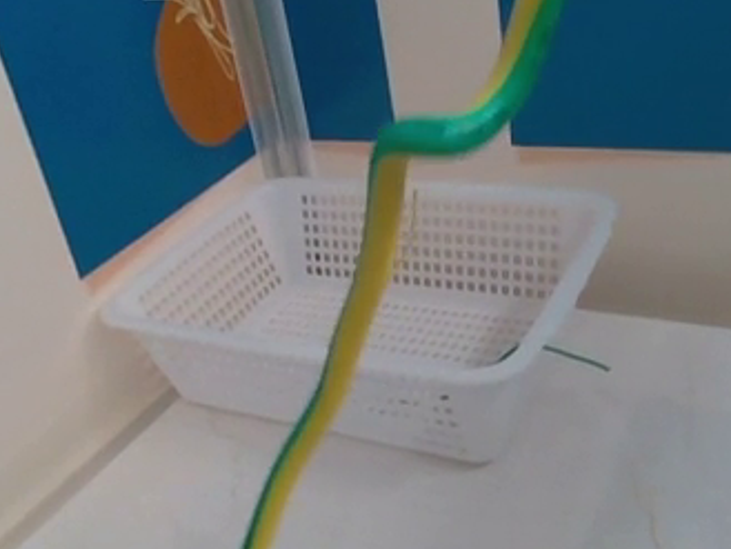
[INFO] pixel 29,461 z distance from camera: 64.4 cm
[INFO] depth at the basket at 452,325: 75.1 cm
